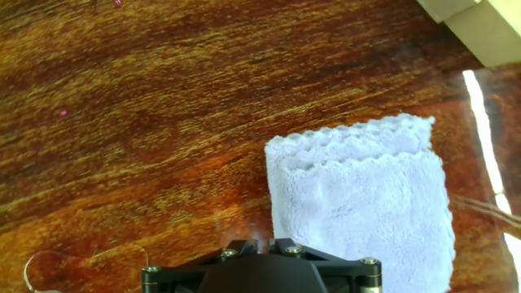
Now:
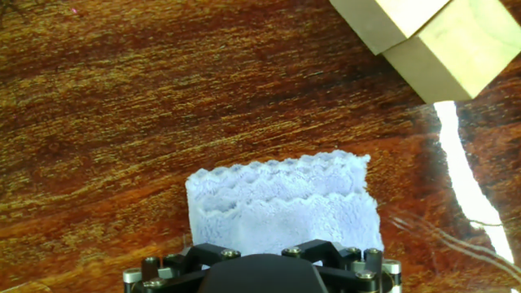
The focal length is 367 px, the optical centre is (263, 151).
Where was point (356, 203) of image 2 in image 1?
[424, 160]
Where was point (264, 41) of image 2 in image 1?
[332, 14]
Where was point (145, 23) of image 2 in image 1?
[223, 2]
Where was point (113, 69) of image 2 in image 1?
[196, 47]
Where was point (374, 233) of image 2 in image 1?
[441, 188]
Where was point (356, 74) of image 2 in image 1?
[419, 42]
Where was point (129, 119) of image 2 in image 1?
[211, 92]
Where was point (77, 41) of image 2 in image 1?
[163, 21]
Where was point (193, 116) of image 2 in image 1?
[267, 88]
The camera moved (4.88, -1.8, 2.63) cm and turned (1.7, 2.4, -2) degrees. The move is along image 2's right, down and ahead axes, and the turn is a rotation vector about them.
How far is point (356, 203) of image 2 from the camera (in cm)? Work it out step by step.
In image 1: (424, 160)
Lens distortion: small
With the camera's turn undone = (424, 160) rotated by (-1.7, -2.4, 2) degrees = (406, 176)
Disparity in x = 406 − 356 = 50 px
Pixels from centre = 406 − 263 = 143 px
Depth = (focal length × move right − pixels from centre × move ahead) ÷ disparity = (367 × 4.88 − 143 × 2.63) ÷ 50 = (1790.96 − 376.09) ÷ 50 = 1414.87 ÷ 50 = 28.3 cm
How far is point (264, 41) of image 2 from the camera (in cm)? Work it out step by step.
In image 1: (332, 14)
Lens distortion: small
With the camera's turn undone = (332, 14) rotated by (-1.7, -2.4, 2) degrees = (320, 29)
Disparity in x = 320 − 264 = 56 px
Pixels from centre = 320 − 263 = 57 px
Depth = (focal length × move right − pixels from centre × move ahead) ÷ disparity = (367 × 4.88 − 57 × 2.63) ÷ 56 = (1790.96 − 149.91) ÷ 56 = 1641.05 ÷ 56 = 29.3 cm
